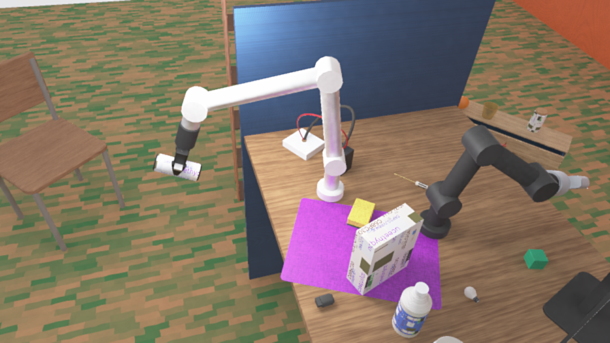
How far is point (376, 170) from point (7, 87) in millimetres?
1816

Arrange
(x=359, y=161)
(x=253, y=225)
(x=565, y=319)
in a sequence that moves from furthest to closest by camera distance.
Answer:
(x=253, y=225)
(x=359, y=161)
(x=565, y=319)

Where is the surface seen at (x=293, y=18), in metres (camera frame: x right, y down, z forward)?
(-0.037, -0.473, 1.334)

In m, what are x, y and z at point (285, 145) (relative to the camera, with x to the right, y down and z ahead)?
(-0.069, -0.091, 1.541)

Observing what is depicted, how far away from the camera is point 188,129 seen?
45.99 inches

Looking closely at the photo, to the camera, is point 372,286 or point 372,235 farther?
point 372,286

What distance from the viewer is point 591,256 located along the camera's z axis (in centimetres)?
126.2

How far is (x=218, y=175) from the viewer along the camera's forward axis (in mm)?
2758

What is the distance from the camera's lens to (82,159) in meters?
2.129

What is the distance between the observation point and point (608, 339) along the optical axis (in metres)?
1.062

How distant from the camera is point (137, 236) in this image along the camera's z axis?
7.786 ft

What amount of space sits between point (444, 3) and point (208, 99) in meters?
0.886

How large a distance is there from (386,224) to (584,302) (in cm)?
55.4

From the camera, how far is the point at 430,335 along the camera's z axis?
105.4 centimetres

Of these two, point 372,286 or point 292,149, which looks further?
point 292,149

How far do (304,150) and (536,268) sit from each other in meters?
0.789

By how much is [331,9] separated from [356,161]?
507 mm

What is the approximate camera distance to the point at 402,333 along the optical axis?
41.01 inches

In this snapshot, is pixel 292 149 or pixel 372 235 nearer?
pixel 372 235

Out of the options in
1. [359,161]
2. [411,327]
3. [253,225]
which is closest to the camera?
[411,327]

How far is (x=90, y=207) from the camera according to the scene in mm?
2505

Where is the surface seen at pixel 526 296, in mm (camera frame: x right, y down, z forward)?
(589, 332, 1150)

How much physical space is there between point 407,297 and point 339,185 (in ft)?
1.556
